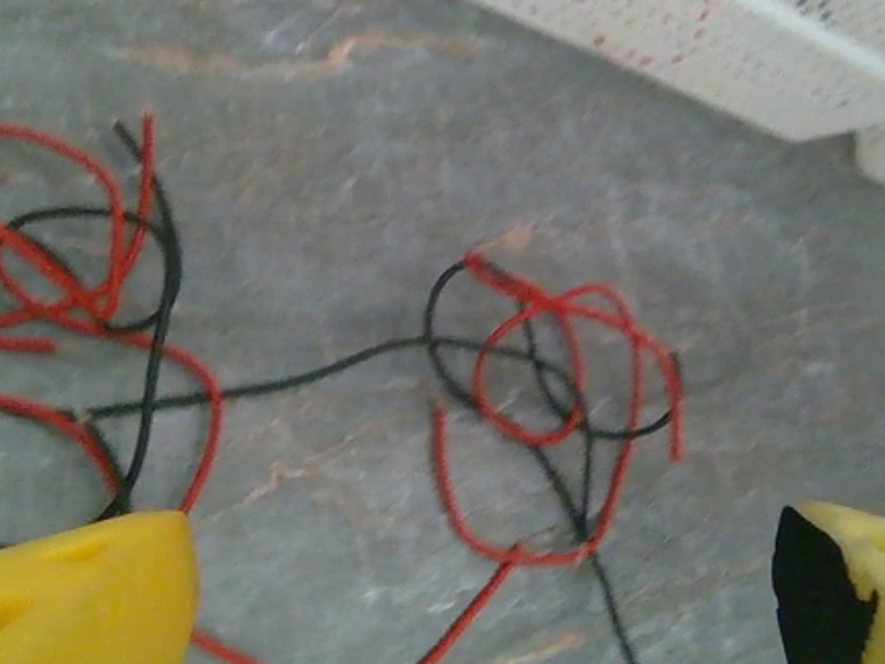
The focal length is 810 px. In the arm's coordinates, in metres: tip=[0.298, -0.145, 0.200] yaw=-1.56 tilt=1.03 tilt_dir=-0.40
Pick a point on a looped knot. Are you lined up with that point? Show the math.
Looped knot: at (547, 370)
Where the gripper would land if it went straight down: (130, 603)
Error right in the image ≈ 0.156 m
Error up in the image ≈ 0.097 m
Image right, in the arm's axes = (cos(yaw), sin(yaw)) = (cos(-1.56), sin(-1.56)) = (0.011, -1.000)
Image up, in the arm's axes = (-sin(yaw), cos(yaw)) = (1.000, 0.011)
Move = error right × image right + error up × image up = 0.156 × (0.011, -1.000) + 0.097 × (1.000, 0.011) = (0.099, -0.155) m
Target = tip + move = (0.298, -0.145) + (0.099, -0.155) = (0.397, -0.300) m
Distance to move = √(0.099² + (-0.155)²) = 0.184 m
Lined up (within 0.02 m)? 0.184 ≥ 0.02, so no
